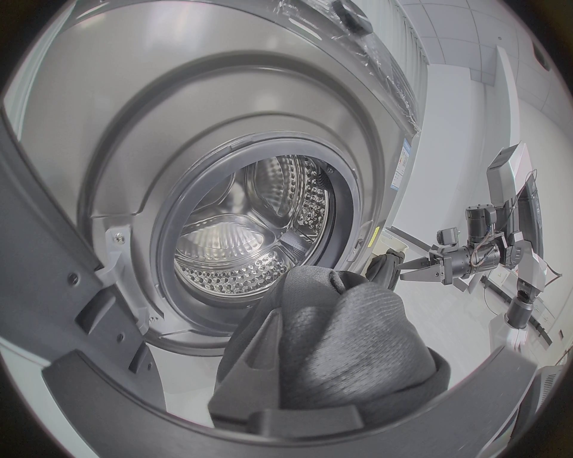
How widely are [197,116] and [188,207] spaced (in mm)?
72

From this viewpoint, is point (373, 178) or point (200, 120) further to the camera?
point (373, 178)

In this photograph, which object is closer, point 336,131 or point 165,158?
point 165,158

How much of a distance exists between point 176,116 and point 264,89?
0.249 feet

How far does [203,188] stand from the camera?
0.114 m

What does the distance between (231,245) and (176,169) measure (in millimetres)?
413

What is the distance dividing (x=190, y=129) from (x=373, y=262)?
2.179 ft

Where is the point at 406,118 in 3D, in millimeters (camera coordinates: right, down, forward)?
(231, -212, 210)

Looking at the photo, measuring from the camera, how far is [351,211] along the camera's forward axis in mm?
257

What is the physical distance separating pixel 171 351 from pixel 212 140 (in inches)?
11.52

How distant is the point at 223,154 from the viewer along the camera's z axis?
11.1 cm

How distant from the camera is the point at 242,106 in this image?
0.104 m

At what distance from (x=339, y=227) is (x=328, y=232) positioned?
0.036 m

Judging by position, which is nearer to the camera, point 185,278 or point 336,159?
point 336,159

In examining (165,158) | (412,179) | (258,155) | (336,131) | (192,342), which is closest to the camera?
(165,158)

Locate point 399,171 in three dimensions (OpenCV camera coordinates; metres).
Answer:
(0.252, -0.128, 0.283)

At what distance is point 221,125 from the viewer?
0.341 feet

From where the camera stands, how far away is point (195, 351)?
7.75 inches

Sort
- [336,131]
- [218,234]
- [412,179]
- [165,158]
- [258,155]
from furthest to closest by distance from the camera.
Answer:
1. [412,179]
2. [218,234]
3. [336,131]
4. [258,155]
5. [165,158]

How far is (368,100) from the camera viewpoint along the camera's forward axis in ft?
0.497

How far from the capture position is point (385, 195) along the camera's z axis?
290 millimetres

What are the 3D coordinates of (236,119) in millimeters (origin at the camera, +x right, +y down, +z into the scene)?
(-41, -90, 108)

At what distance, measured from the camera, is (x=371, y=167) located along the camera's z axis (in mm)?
228
